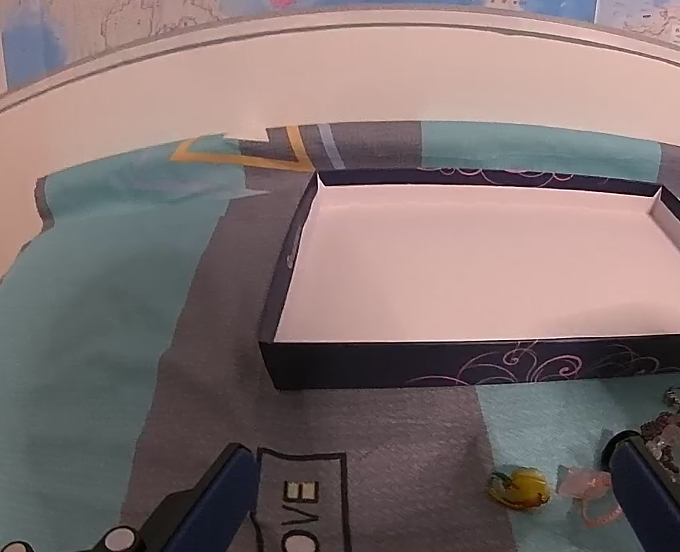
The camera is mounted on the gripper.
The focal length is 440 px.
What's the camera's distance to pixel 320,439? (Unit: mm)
187 millimetres
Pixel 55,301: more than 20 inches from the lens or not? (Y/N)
N
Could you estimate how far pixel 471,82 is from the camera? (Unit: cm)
37.0 centimetres
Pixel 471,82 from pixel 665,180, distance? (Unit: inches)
9.2 inches
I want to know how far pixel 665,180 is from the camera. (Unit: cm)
36.9 centimetres
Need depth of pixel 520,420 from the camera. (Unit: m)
0.181 metres
